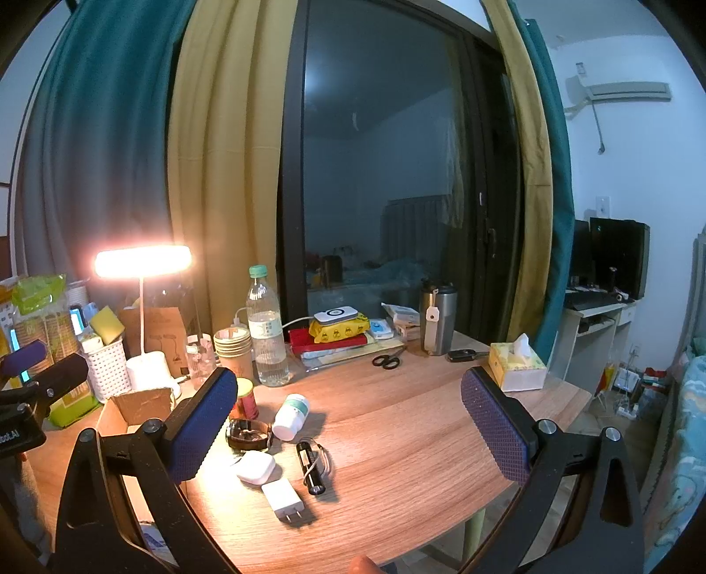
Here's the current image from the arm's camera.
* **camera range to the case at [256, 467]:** 27 cm
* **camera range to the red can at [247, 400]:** 38 cm
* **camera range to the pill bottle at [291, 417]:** 36 cm
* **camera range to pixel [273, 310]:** 48 cm
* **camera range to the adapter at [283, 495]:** 23 cm
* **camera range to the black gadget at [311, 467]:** 28 cm
